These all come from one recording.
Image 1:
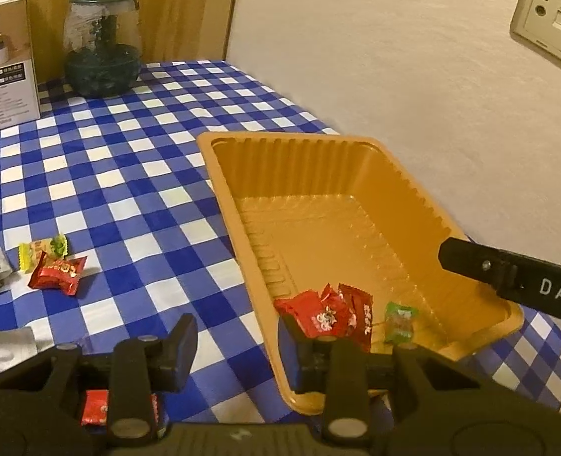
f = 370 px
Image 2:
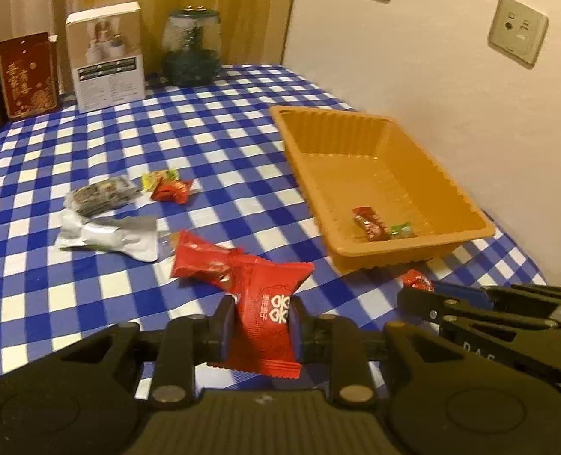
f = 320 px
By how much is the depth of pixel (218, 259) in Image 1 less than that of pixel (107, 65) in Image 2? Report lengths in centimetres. 13.1 cm.
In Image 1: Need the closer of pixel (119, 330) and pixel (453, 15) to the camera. Pixel (119, 330).
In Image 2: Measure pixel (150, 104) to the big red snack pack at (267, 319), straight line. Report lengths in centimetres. 52.1 cm.
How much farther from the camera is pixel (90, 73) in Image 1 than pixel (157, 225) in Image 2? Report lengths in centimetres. 13.2 cm.
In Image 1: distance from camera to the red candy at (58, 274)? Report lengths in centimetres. 24.5 cm.
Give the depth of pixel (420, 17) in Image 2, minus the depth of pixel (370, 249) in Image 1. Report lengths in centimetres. 5.7 cm.
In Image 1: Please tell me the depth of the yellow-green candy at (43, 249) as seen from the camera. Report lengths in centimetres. 26.4 cm.
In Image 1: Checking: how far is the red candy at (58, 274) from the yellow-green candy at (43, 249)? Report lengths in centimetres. 3.9 cm.
